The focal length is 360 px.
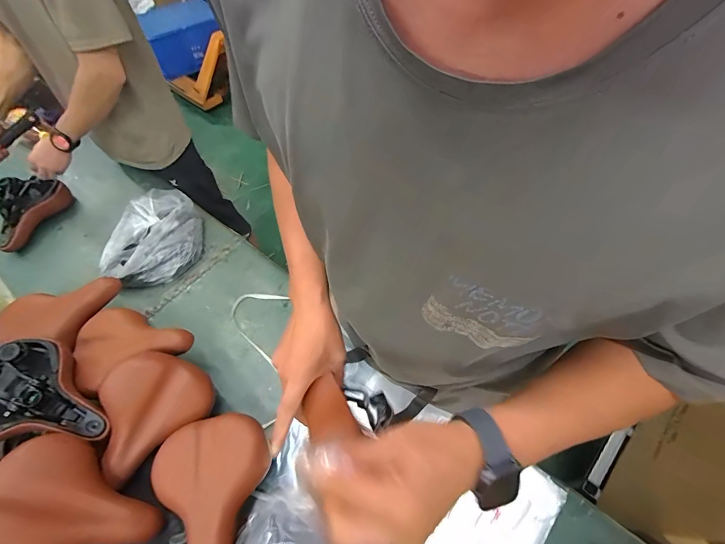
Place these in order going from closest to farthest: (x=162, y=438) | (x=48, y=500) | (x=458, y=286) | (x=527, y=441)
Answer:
(x=458, y=286)
(x=527, y=441)
(x=48, y=500)
(x=162, y=438)

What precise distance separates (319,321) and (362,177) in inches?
10.02

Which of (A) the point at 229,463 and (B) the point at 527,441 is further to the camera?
(A) the point at 229,463

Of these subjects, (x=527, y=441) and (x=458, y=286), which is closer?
(x=458, y=286)

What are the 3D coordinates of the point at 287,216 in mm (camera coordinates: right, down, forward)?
(-100, -75, 478)

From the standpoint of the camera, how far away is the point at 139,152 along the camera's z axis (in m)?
1.016

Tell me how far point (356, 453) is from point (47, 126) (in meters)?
1.604

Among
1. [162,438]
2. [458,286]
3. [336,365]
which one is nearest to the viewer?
[458,286]

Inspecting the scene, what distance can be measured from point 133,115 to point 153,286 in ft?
1.557

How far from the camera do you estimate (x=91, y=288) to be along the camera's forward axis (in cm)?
82.0

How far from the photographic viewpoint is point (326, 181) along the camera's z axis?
26.1cm

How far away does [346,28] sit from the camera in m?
0.186

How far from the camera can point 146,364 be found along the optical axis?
643mm

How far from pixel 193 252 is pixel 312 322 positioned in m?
0.627

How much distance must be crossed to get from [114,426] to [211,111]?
232.7cm

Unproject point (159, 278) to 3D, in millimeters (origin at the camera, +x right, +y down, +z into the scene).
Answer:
(-514, 17, 901)

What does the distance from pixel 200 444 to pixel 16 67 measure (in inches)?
46.08

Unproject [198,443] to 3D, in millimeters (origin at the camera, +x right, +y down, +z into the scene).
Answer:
(-280, 293, 612)

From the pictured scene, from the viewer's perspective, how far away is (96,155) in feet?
3.688

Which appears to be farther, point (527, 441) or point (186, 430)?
point (186, 430)

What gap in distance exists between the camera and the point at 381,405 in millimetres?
434

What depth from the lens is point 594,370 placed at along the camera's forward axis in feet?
1.052

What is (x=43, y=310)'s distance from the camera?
76.9 centimetres
